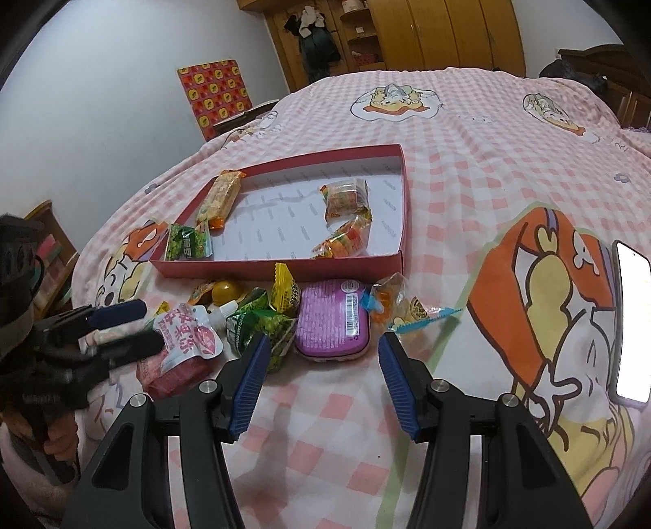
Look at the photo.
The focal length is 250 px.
Which is further into the scene, the spot at x=320, y=60 or the spot at x=405, y=226?
the spot at x=320, y=60
Depth reading at the spot at x=405, y=68?
~1908 millimeters
Let me know the depth of the spot at x=404, y=84.
~648 millimeters
Guess how far the spot at x=236, y=355 is from the lens.
~166 millimeters
